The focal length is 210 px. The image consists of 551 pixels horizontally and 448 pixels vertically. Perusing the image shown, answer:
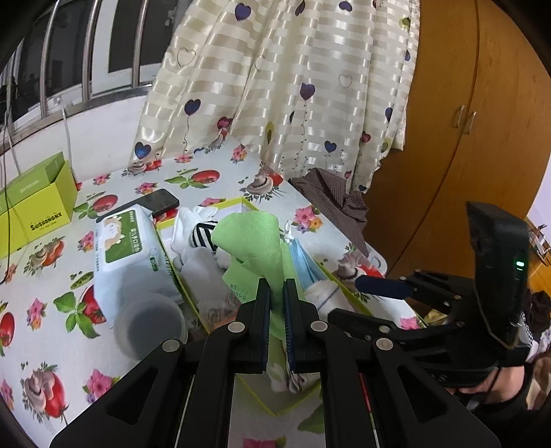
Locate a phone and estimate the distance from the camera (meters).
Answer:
[158,203], 0.351 meters

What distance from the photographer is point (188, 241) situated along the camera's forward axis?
10.29 inches

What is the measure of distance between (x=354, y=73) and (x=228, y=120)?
443 mm

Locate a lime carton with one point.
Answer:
(38,203)

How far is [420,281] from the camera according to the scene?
162 millimetres

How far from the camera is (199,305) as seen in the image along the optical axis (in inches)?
7.46

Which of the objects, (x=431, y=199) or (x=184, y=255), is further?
(x=431, y=199)

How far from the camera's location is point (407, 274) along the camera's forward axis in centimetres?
89.6

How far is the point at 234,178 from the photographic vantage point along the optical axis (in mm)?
459

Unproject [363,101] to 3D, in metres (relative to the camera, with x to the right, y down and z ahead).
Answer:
(0.314, -0.456, 0.594)

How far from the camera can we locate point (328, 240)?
1.098 ft

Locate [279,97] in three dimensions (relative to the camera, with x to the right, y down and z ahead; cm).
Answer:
(1.5, -38.6, 52.3)

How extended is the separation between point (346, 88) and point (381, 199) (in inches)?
21.34

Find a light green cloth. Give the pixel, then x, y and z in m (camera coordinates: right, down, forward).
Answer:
[248, 238], at (-0.016, 0.004, 0.131)

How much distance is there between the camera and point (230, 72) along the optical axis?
1.310 ft

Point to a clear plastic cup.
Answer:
(150,324)

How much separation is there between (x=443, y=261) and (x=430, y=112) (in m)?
0.646

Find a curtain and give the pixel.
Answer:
[293, 86]

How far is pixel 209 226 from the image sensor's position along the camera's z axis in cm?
24.1

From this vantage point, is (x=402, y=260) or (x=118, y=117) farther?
(x=402, y=260)

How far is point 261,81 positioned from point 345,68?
0.964 ft
